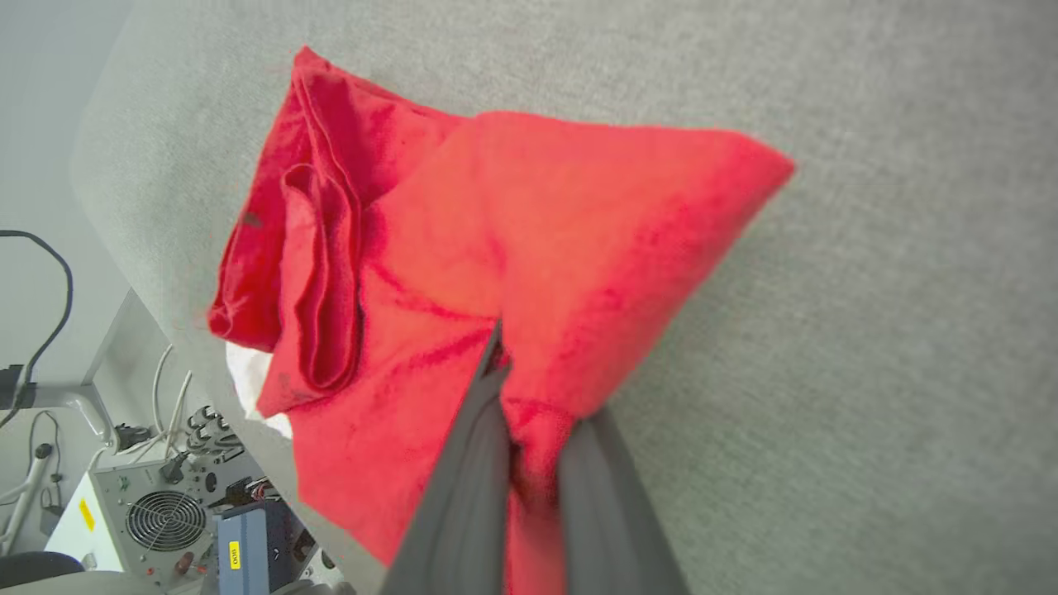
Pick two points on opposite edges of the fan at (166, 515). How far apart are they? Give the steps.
True span ~ 10.0 cm
Opposite edges: (166, 490), (166, 551)
Span in pixels = 551 - 490 = 61 px
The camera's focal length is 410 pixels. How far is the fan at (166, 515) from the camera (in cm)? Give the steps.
Distance = focal length * true span / span in pixels = 410 * 10.0 / 61 = 67.2 cm
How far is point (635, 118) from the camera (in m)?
0.156
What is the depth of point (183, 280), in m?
0.276
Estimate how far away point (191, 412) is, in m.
0.824
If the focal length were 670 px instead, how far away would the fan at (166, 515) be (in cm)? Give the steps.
Distance = focal length * true span / span in pixels = 670 * 10.0 / 61 = 109.8 cm
